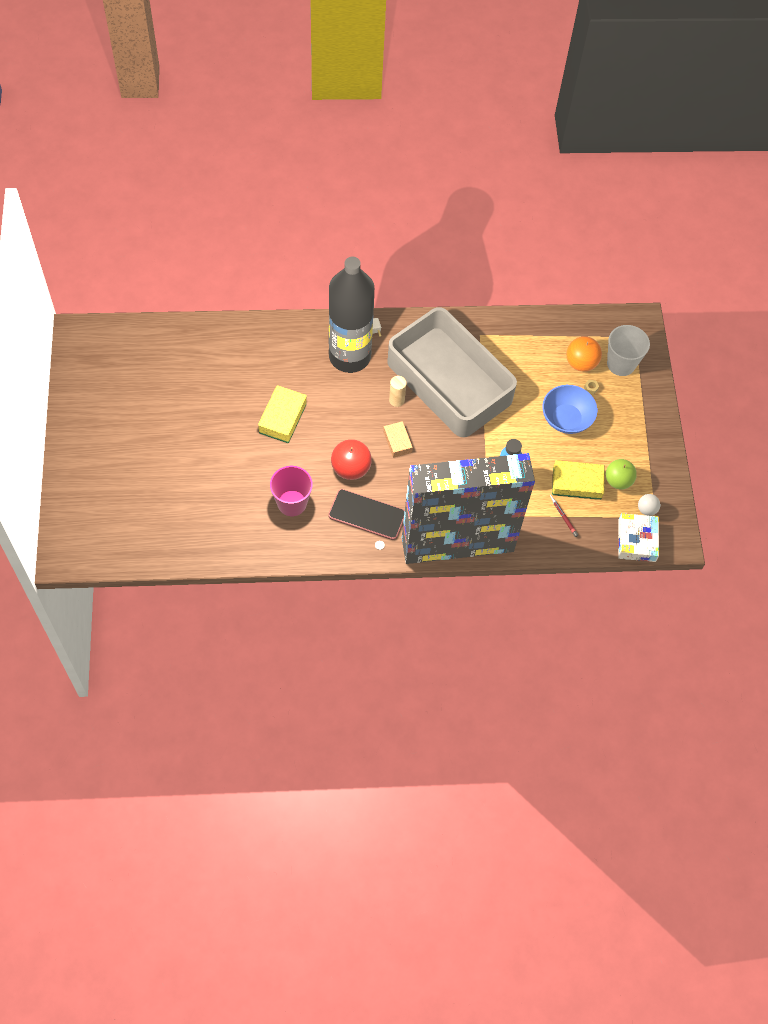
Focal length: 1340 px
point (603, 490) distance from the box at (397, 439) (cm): 42
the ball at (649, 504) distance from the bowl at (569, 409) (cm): 27
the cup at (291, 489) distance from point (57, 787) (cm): 93
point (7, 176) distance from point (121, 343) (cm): 125
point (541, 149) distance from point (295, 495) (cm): 172
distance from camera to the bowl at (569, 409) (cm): 273
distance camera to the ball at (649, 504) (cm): 259
